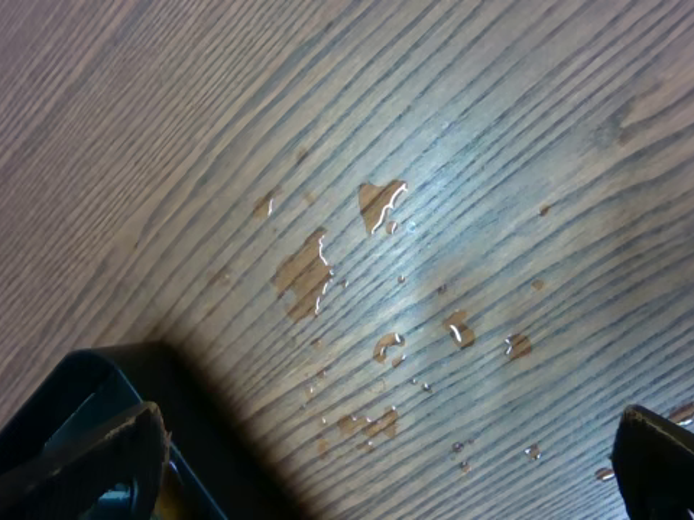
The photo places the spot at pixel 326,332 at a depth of 9.1 inches.
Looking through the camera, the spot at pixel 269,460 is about 9.9 inches away.
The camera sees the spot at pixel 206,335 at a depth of 10.2 inches.
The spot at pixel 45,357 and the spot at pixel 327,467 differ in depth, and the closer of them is the spot at pixel 327,467.
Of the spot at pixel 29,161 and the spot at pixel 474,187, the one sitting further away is the spot at pixel 29,161.
